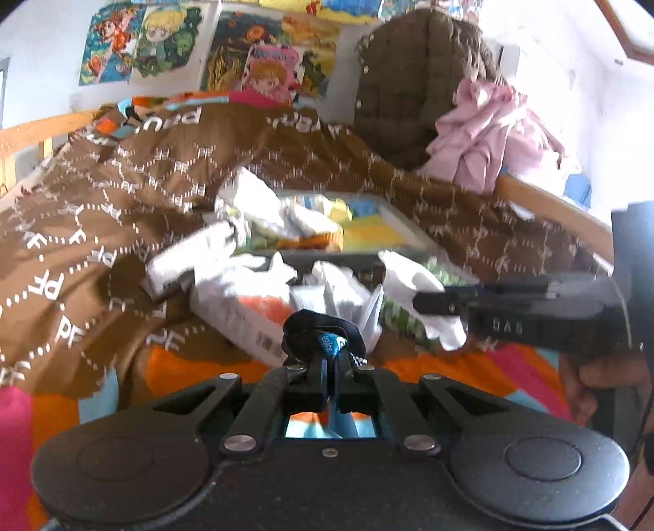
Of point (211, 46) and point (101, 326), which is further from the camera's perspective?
point (211, 46)

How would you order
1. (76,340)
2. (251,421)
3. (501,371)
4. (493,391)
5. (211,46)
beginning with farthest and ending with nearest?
(211,46) > (501,371) > (493,391) > (76,340) > (251,421)

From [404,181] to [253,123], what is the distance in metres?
0.414

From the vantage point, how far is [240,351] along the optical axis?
0.272m

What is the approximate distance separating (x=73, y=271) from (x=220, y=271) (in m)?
0.159

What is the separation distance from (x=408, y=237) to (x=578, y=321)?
1.498ft

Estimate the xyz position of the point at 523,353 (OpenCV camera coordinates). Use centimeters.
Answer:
(24.8, 9.2, 32.9)

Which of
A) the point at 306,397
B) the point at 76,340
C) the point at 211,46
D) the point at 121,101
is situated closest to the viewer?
the point at 306,397

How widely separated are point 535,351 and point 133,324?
0.460 metres

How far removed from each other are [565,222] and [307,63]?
3.642ft

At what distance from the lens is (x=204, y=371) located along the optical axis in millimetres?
226

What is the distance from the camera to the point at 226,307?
0.891 feet

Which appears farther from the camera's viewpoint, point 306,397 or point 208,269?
point 208,269

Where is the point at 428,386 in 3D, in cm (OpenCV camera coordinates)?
(3.0, 3.3, 8.8)

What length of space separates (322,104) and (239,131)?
636mm

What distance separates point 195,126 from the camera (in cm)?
63.8

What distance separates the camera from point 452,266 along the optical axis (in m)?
0.408

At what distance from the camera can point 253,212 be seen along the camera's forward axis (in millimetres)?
377

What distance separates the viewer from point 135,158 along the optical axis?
20.71 inches

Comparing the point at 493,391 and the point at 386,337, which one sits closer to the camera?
the point at 493,391

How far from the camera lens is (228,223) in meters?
0.329

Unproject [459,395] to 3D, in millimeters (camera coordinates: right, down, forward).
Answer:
(39, 35, 83)

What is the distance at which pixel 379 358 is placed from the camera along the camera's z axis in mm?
320
